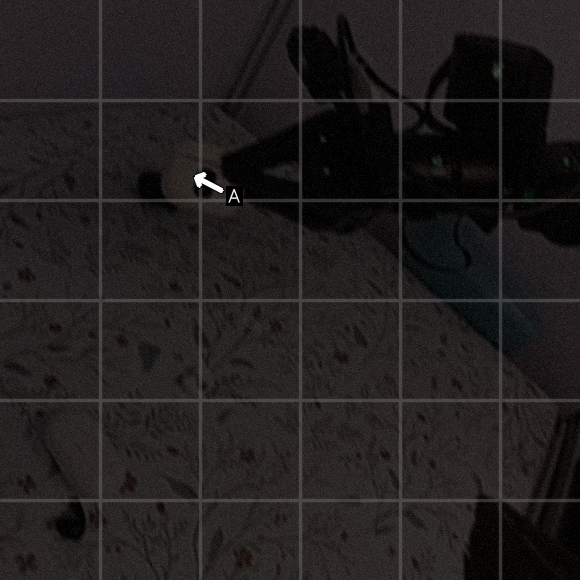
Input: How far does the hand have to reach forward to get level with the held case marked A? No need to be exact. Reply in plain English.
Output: 0.28 m more.
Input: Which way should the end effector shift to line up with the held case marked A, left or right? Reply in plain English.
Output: Left for the held case marked A.
